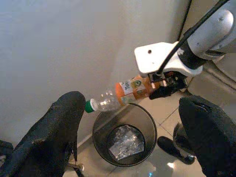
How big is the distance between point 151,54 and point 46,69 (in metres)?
0.259

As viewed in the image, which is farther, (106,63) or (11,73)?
(106,63)

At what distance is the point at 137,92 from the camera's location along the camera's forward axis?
0.926ft

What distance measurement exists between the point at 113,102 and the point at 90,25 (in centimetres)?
19.3

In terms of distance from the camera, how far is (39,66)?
0.331 meters

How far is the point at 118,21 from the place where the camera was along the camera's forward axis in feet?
1.336

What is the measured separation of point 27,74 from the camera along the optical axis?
1.068 ft

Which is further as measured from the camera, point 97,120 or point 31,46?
point 97,120

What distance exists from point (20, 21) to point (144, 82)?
0.239 m

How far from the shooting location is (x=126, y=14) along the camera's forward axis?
1.356ft

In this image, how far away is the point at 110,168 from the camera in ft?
2.437

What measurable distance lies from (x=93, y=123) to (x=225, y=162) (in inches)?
26.37

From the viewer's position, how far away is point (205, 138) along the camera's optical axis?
0.074 meters

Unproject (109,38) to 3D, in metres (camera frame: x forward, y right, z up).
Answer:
(0.423, -0.029, 0.142)

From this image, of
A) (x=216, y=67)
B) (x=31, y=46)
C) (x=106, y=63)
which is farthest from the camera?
(x=216, y=67)

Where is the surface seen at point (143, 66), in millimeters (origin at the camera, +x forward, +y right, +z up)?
(199, 32, 29)

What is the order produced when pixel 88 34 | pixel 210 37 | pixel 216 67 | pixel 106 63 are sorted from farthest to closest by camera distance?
1. pixel 216 67
2. pixel 106 63
3. pixel 88 34
4. pixel 210 37

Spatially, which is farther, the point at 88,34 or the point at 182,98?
the point at 88,34

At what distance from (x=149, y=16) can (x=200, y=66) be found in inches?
13.11

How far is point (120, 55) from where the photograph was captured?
50.6 centimetres

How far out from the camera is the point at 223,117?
7.0 centimetres

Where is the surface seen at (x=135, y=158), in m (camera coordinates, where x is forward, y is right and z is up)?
(0.714, 0.075, -0.333)
